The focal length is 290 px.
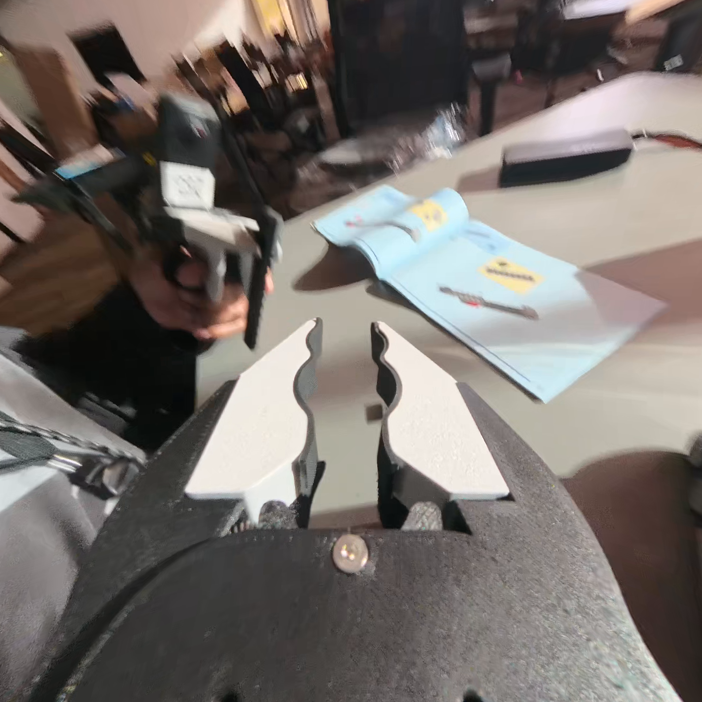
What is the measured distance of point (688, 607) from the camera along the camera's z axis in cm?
12.8

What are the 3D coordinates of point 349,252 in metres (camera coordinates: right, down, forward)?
(-0.002, -0.124, 0.370)

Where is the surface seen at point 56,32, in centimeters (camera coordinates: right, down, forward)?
(-406.5, -439.8, 406.5)

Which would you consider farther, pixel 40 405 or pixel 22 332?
pixel 22 332

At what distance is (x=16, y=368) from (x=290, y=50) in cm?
422.9

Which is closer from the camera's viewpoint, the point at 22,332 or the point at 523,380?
the point at 523,380

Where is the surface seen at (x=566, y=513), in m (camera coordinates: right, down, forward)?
(0.045, 0.034, 0.061)

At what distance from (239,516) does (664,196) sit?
440 mm

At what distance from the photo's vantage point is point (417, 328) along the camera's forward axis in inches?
10.44

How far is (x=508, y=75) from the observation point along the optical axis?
0.978 m

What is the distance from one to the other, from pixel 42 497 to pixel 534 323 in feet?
1.179

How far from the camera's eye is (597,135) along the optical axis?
350 millimetres

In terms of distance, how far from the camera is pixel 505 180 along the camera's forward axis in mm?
379

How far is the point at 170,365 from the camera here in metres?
0.327

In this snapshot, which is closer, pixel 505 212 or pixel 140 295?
pixel 140 295

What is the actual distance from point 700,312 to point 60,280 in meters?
4.071

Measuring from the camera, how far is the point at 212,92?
9.772ft

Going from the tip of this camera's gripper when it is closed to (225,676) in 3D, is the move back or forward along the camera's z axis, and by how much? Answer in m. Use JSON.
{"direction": "back", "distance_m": 0.115}

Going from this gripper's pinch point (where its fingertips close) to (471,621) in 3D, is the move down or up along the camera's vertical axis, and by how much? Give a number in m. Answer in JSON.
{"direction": "down", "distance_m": 0.055}

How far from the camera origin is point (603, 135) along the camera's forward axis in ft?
1.128

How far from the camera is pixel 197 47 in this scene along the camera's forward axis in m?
4.464

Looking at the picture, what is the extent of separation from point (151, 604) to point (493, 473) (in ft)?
0.224

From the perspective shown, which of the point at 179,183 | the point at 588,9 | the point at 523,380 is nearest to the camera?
the point at 523,380

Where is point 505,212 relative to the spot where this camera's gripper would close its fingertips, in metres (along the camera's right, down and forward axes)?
(0.178, -0.144, 0.184)

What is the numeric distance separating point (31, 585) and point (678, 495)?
1.131 ft

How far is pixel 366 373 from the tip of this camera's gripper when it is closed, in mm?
102

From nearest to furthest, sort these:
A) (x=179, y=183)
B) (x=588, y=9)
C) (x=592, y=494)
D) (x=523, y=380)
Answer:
1. (x=592, y=494)
2. (x=523, y=380)
3. (x=179, y=183)
4. (x=588, y=9)
